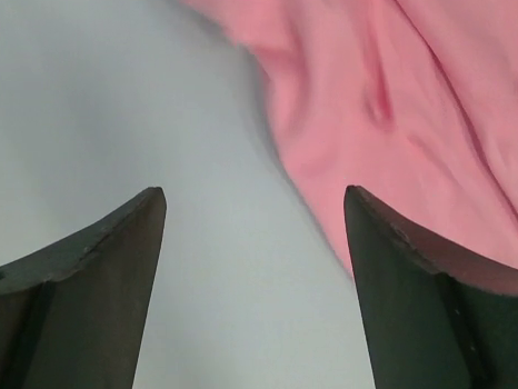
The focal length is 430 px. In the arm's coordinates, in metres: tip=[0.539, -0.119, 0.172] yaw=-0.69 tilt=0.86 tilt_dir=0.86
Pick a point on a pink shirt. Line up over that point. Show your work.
Pink shirt: at (422, 66)
Where the gripper would land: (250, 170)
Gap right in the picture ≈ 0.122 m
Gap up in the picture ≈ 0.072 m
Picture right, in the arm's axes = (cos(yaw), sin(yaw)) = (cos(-0.69), sin(-0.69)) = (0.771, -0.637)
Picture up, in the arm's axes = (-sin(yaw), cos(yaw)) = (0.637, 0.771)
Move = gap right · picture right + gap up · picture up = 0.122 · (0.771, -0.637) + 0.072 · (0.637, 0.771) = (0.140, -0.022) m
Goal = tip + move = (0.539, -0.119) + (0.140, -0.022) = (0.679, -0.141) m
Length of the move = √(0.140² + (-0.022)²) = 0.142 m
Already lined up (within 0.02 m)? 0.142 ≥ 0.02, so no
